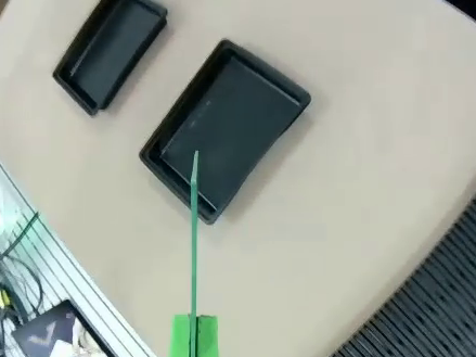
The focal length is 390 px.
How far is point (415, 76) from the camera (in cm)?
35.3
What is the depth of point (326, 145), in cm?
41.0
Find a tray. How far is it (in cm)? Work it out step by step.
Location: (236, 106)
Edge pixels: (171, 189), (269, 66)
Size in pixels = √((269 - 171)² + (189 - 66)²) = 157 px
True size ≈ 19.1 cm
Depth = focal length · true size / size in pixels = 390 · 19.1 / 157 = 47.4 cm
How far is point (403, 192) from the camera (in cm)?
36.9
